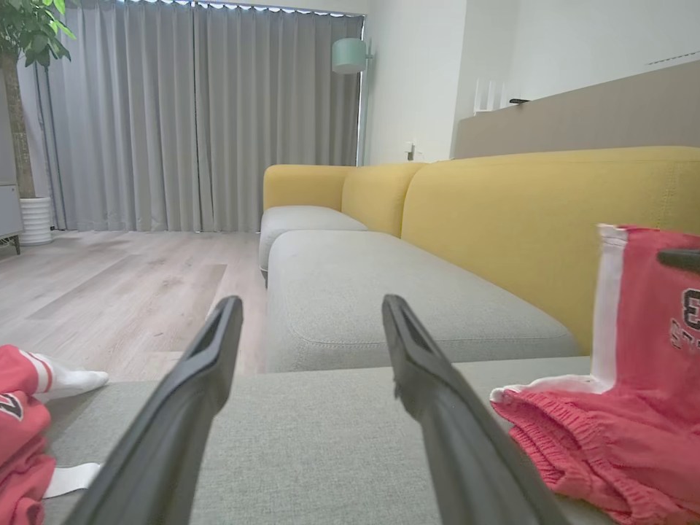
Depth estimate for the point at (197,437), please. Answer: Somewhere near 0.066 m.
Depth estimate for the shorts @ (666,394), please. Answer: Somewhere near 0.309 m.
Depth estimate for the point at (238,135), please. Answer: Somewhere near 3.426 m.
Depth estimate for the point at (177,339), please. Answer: Somewhere near 1.232 m.
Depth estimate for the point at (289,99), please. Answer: Somewhere near 3.483 m.
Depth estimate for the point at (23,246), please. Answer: Somewhere near 2.431 m.
